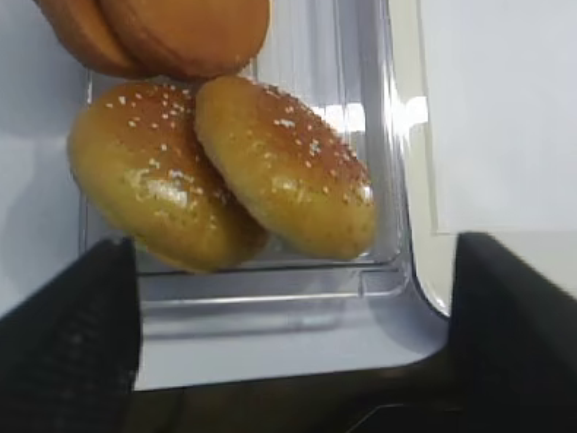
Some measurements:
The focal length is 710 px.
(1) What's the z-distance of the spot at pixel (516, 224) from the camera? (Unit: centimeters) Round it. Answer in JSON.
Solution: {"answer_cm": 35}
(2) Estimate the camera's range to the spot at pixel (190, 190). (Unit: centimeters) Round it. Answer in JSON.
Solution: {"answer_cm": 27}
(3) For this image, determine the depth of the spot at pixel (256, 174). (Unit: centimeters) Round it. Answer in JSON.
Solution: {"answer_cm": 26}
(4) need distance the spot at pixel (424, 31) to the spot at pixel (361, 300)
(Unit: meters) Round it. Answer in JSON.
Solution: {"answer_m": 0.14}
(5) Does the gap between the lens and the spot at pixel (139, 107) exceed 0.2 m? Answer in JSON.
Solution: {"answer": true}
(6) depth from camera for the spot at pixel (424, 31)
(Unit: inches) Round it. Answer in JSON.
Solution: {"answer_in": 14}
